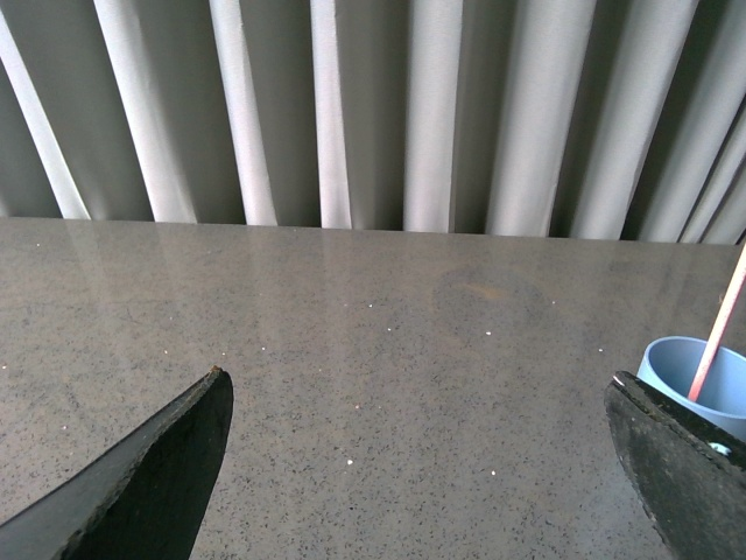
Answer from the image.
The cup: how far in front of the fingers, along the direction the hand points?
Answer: 0.194 meters
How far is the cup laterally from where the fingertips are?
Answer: right by 0.216 meters
